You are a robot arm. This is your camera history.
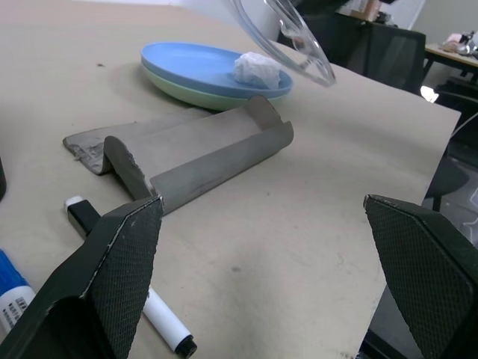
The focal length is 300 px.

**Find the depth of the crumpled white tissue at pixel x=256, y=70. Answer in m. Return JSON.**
{"estimate_m": 0.327}

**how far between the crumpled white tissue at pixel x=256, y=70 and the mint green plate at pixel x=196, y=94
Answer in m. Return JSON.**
{"estimate_m": 0.091}

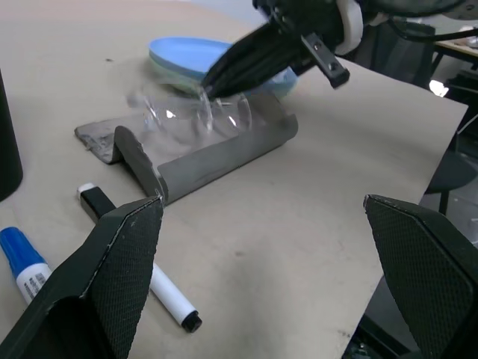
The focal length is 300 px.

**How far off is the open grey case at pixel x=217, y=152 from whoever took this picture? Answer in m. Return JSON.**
{"estimate_m": 0.196}

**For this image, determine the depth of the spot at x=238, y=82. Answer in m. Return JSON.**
{"estimate_m": 0.227}

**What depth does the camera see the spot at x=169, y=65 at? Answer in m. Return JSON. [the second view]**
{"estimate_m": 0.250}

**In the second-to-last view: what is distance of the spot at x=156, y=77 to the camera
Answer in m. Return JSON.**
{"estimate_m": 0.282}

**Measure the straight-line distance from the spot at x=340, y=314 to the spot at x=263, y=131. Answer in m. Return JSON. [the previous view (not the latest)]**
{"estimate_m": 0.144}

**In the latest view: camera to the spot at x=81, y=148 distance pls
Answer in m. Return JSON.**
{"estimate_m": 0.201}

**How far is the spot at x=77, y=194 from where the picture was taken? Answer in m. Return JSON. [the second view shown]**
{"estimate_m": 0.167}

